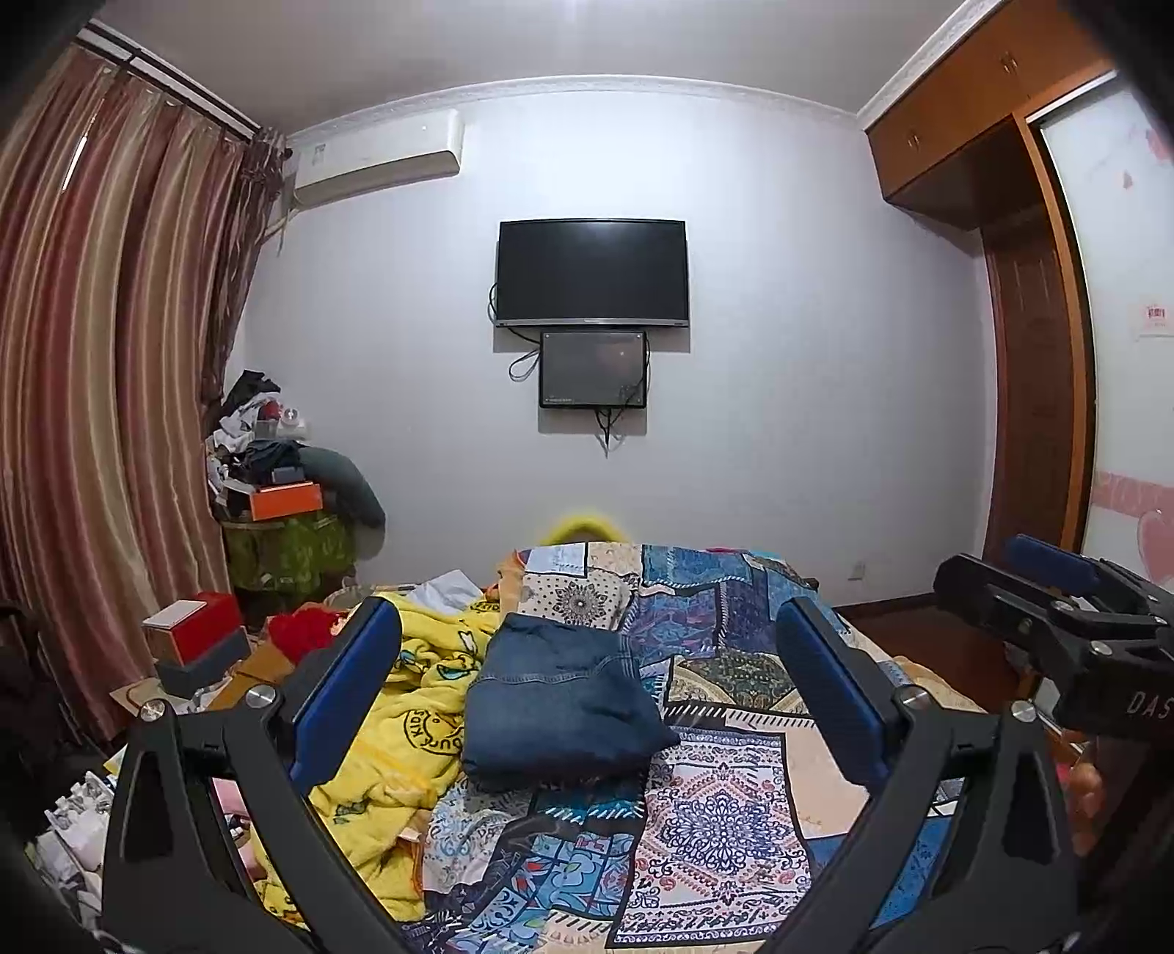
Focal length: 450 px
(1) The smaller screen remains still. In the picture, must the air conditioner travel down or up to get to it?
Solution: down
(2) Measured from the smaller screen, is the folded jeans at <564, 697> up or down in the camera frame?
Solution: down
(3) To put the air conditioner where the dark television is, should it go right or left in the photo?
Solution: right
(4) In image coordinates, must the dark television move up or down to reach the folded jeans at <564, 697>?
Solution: down
